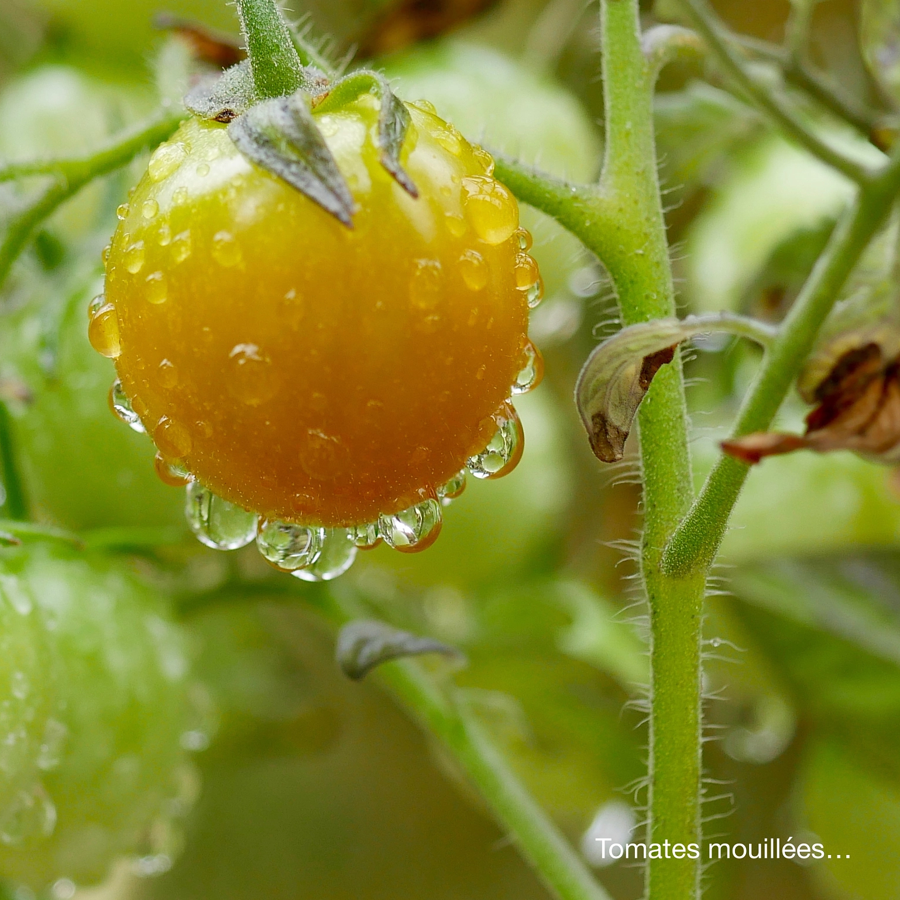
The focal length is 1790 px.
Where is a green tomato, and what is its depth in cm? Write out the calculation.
Pixel: (106, 729)
Opposite edges: (96, 882), (113, 561)
Size in the image = √((113 - 96)² + (882 - 561)²) = 321 px
Physical size ≈ 2.3 cm
Distance = focal length · physical size / size in the image = 1790 · 2.3 / 321 = 12.8 cm
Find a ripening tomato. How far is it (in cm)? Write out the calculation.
Pixel: (320, 332)
Opposite edges: (97, 303), (539, 364)
Size in the image = √((539 - 97)² + (364 - 303)²) = 446 px
Physical size ≈ 2.3 cm
Distance = focal length · physical size / size in the image = 1790 · 2.3 / 446 = 9.2 cm
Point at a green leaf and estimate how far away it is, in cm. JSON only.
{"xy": [294, 151], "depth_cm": 9.2}
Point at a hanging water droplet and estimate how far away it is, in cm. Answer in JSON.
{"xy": [500, 446], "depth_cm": 10.1}
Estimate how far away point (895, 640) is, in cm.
14.4
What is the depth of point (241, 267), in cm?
9.3
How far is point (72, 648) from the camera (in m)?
0.127
